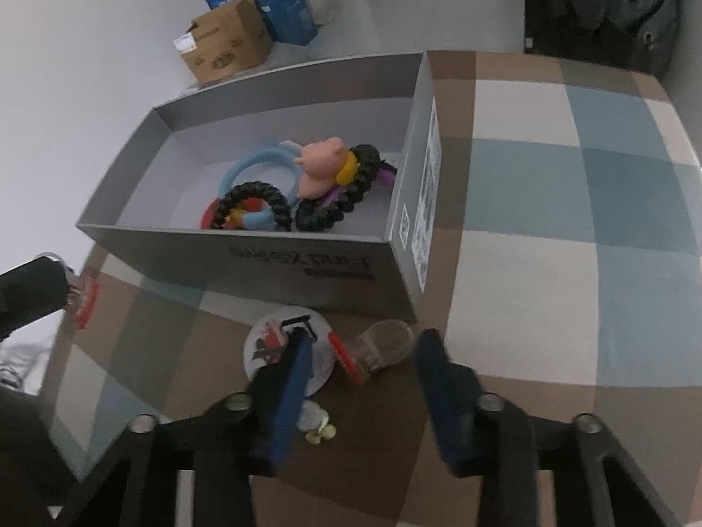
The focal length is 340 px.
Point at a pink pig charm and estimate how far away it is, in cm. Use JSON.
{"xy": [322, 160], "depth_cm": 14.6}
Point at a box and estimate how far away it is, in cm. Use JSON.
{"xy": [228, 40], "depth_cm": 83.3}
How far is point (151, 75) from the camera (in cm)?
81.6
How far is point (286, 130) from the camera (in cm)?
17.8
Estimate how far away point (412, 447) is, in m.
0.107
